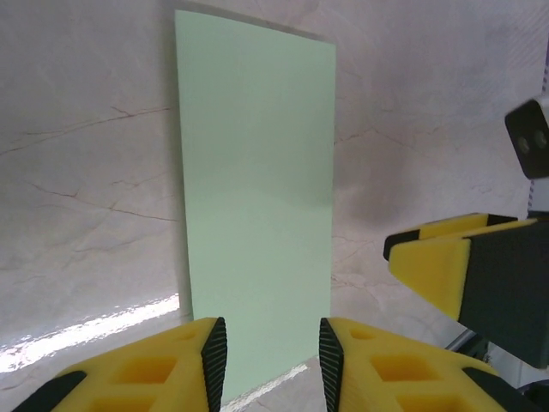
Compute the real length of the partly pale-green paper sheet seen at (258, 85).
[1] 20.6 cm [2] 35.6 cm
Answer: [1]
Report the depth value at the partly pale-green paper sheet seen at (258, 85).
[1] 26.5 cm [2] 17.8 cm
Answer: [2]
